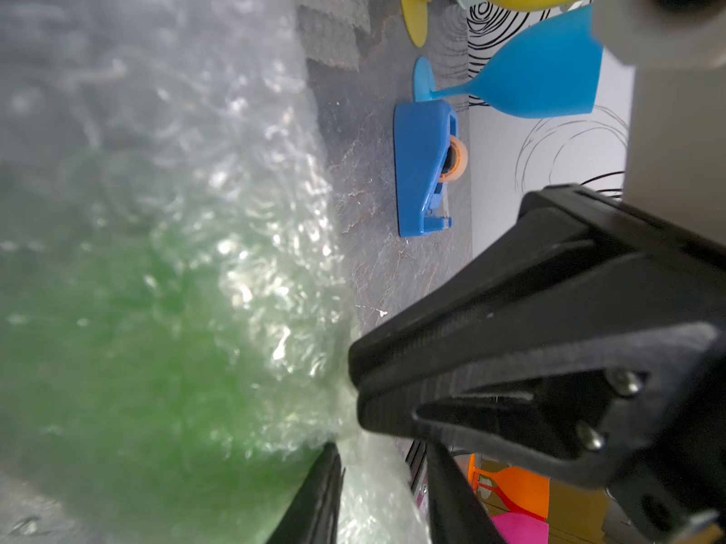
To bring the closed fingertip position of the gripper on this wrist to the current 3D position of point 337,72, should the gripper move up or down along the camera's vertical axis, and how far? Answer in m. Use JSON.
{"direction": "up", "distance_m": 0.176}

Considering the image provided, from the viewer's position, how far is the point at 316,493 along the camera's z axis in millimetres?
70

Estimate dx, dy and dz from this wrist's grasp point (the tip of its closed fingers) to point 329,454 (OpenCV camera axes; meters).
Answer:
(-0.015, -0.004, -0.011)

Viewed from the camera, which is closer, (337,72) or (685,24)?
(685,24)

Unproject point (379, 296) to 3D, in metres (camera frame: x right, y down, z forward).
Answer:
(0.016, 0.022, 0.281)

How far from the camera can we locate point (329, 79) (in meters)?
0.197

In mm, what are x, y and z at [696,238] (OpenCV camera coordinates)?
(87, -8, 74)

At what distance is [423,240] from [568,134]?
0.395 meters

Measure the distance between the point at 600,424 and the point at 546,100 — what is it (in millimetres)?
306

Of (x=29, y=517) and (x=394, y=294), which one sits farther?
(x=394, y=294)

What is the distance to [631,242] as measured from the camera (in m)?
0.076

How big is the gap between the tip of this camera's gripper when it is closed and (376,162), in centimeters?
21.5

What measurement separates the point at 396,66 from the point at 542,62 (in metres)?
0.136

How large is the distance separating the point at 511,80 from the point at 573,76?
0.177 ft

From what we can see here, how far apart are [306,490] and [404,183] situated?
261 mm

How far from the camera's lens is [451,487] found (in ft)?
0.227

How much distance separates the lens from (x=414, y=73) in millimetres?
313

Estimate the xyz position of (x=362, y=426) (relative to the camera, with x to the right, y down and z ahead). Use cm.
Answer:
(0.0, 4.2, 8.9)

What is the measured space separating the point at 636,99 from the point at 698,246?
3.9 centimetres

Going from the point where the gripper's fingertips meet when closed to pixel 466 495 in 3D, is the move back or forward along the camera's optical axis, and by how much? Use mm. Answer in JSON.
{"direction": "back", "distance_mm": 28}

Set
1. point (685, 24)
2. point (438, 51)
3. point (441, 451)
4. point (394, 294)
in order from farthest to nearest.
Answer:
point (438, 51), point (394, 294), point (441, 451), point (685, 24)

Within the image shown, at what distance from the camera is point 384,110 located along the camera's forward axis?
268mm

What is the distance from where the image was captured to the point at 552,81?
274mm

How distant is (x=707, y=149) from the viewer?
2.46 inches

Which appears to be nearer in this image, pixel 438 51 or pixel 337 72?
pixel 337 72

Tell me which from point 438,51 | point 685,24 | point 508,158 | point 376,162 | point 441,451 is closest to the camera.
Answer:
point 685,24

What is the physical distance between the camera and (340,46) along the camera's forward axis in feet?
0.665
